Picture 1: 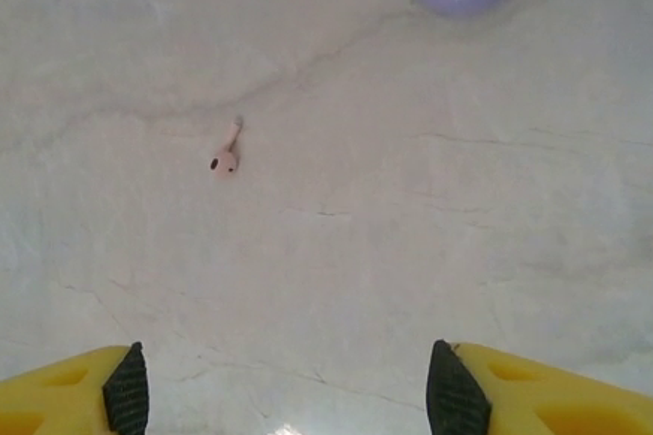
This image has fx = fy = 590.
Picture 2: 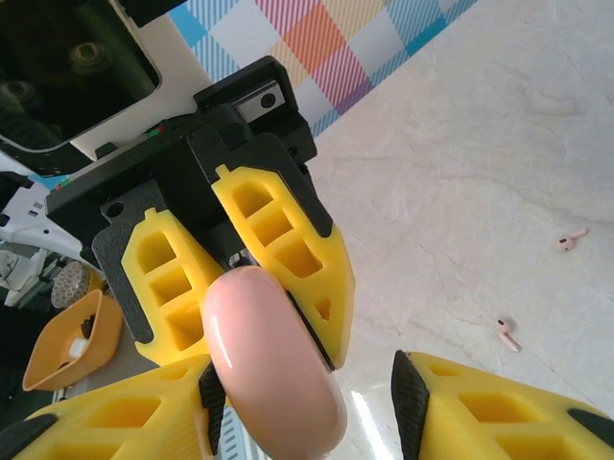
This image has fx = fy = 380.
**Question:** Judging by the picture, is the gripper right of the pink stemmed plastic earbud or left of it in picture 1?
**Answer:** Right

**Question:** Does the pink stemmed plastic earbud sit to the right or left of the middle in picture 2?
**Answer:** Right

